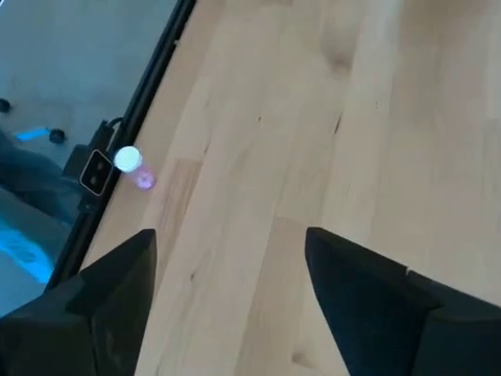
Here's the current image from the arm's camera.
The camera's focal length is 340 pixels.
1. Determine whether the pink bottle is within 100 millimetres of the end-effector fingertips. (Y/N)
N
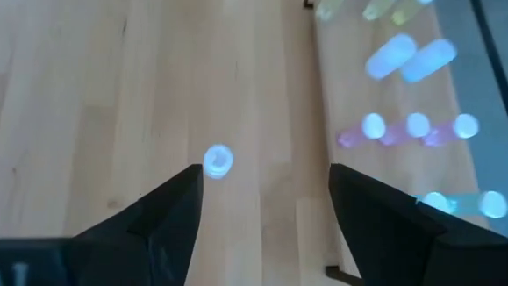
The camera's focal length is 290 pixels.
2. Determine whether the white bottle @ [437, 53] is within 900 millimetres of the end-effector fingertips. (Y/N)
Y
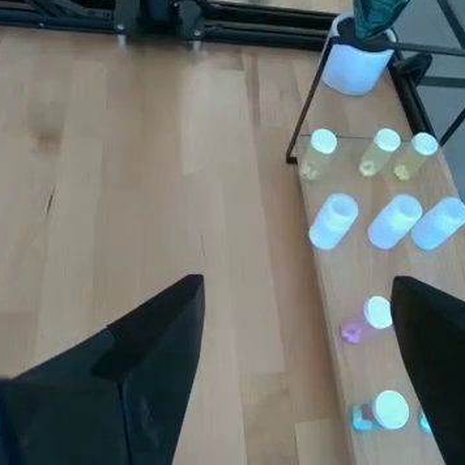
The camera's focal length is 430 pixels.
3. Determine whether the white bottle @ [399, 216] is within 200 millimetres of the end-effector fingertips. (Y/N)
N
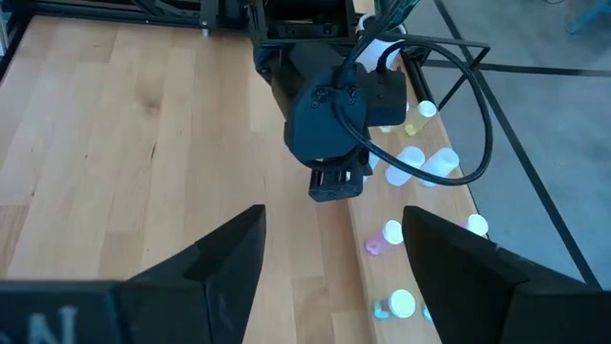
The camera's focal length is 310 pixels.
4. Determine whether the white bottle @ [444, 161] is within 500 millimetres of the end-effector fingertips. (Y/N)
Y
